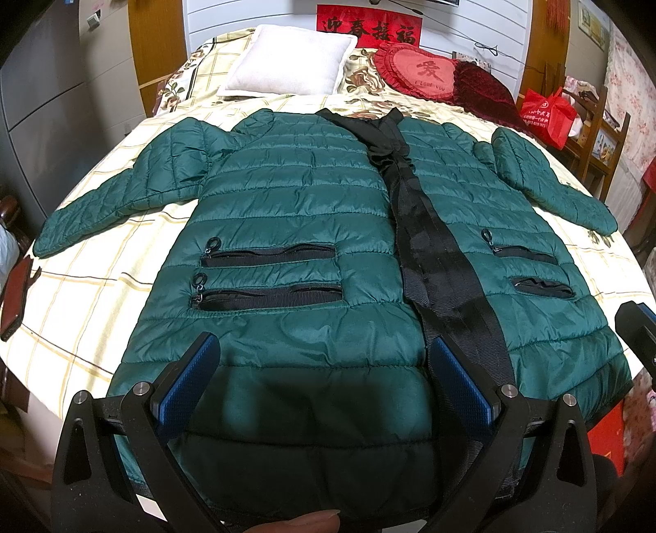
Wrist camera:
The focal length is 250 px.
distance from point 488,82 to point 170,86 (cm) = 142.7
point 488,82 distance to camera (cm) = 80.5
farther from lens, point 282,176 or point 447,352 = point 282,176
